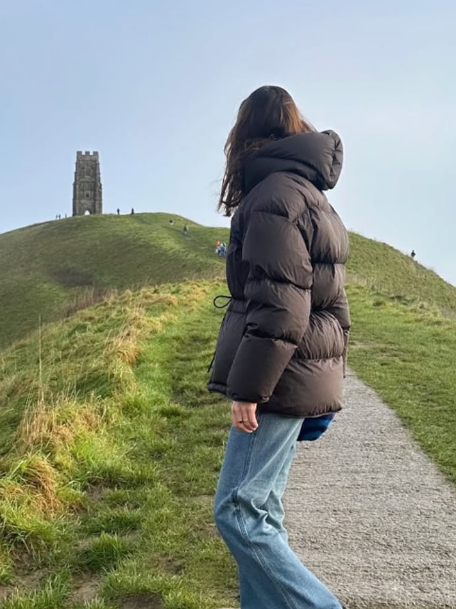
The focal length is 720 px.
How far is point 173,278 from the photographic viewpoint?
155 feet

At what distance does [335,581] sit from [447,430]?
4191mm

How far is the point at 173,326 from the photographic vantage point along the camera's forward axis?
622 inches

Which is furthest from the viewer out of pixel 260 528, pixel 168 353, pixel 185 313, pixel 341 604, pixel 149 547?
pixel 185 313

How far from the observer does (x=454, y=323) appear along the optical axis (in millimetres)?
18330

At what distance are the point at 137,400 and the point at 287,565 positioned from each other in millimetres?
5701

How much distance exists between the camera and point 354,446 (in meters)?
7.92

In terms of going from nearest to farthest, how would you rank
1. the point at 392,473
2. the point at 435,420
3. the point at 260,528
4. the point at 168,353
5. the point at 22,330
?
1. the point at 260,528
2. the point at 392,473
3. the point at 435,420
4. the point at 168,353
5. the point at 22,330

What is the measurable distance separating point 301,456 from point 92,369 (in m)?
4.12

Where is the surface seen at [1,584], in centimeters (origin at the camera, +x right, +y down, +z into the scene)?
(-148, 183, 464)

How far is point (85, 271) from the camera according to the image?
2378 inches

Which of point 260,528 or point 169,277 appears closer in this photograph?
point 260,528

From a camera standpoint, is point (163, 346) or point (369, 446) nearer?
point (369, 446)

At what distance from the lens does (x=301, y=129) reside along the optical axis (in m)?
3.65

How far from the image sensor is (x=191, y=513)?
18.8ft

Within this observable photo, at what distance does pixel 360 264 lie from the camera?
169 ft

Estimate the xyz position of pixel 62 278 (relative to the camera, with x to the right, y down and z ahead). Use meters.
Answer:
(-13.73, -2.12, 59.01)

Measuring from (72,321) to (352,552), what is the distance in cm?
1640

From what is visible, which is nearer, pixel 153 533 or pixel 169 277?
pixel 153 533

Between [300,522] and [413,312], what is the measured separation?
14.8 m

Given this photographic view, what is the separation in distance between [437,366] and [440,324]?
569 centimetres

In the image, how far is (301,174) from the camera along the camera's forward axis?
341cm

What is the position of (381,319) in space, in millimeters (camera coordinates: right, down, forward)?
(3838, 370, 18085)
